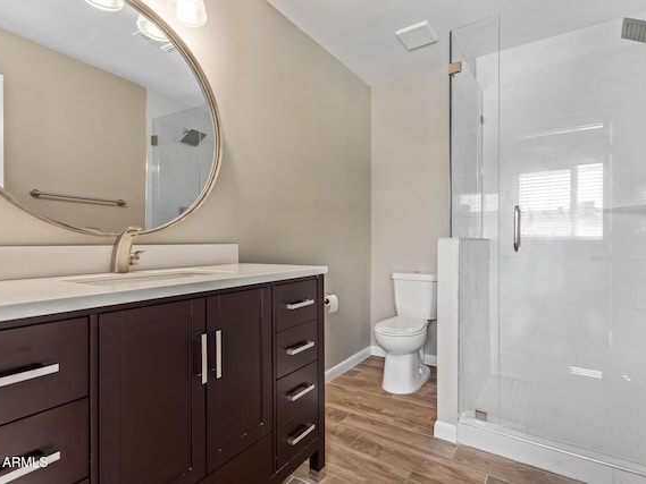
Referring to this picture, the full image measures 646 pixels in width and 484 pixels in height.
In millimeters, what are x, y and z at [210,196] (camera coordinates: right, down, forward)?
(-548, -222, 1732)

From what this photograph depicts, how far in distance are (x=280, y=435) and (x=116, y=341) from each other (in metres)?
0.77

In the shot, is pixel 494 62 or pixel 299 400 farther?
pixel 494 62

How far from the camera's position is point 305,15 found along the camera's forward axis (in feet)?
7.19

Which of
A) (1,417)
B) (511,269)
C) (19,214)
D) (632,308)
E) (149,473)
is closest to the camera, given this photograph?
(1,417)

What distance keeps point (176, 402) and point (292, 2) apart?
218cm

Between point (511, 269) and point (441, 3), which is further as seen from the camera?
point (511, 269)

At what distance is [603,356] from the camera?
2.10 m

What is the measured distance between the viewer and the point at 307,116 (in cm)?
241

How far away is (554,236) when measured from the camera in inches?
92.2

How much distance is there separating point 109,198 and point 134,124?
0.33 m

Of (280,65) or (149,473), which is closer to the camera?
(149,473)

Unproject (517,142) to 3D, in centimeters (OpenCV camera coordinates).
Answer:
(138, -71, 247)

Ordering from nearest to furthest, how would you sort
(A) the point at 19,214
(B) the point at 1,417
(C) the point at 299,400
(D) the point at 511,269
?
(B) the point at 1,417 < (A) the point at 19,214 < (C) the point at 299,400 < (D) the point at 511,269

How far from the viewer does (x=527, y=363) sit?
2.35m

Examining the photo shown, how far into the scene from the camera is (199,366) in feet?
3.33

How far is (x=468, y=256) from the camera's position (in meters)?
2.06

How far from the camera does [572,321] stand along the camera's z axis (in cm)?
223

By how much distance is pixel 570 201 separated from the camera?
2.27 meters

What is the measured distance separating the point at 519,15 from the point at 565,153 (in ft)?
3.02

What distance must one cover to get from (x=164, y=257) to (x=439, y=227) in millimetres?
2134

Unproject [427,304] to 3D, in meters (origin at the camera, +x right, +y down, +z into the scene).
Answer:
(0.79, 0.47, 2.65)

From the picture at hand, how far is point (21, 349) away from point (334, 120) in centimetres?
240
